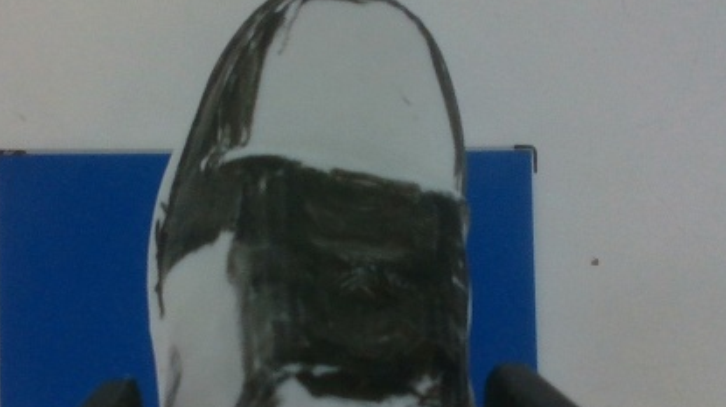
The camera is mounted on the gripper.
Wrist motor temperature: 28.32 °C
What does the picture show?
A rounded white object with dark black markings lies over a blue rectangle on a pale surface, with dark gripper tips at the bottom edge.
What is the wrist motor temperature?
28.32 °C
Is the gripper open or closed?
Open
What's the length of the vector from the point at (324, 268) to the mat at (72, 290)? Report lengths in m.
0.196
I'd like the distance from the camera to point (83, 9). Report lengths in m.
0.269
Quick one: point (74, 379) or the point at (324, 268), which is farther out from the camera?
point (74, 379)
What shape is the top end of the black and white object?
Rounded, like an arch
